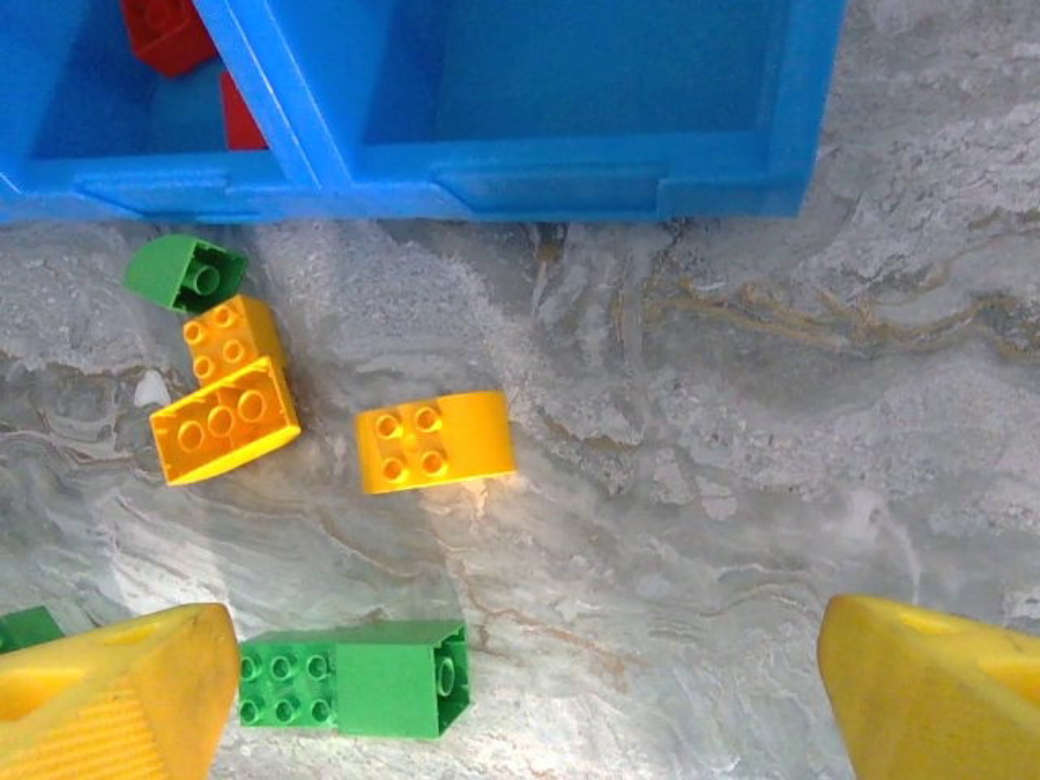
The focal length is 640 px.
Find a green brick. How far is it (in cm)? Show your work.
Pixel: (186, 275)
Edges: (170, 307), (198, 240)
Span in the image = √((198 − 170)² + (307 − 240)²) = 73 px
Real span ≈ 3.0 cm
Distance from the camera = focal length × real span / span in the image = 640 × 3.0 / 73 = 26.3 cm
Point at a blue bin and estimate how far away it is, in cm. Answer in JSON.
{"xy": [452, 109], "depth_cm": 25.9}
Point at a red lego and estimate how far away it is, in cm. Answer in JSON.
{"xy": [171, 39], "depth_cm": 27.8}
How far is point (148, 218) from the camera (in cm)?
27.3
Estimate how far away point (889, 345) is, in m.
0.211
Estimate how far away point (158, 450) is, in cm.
26.4
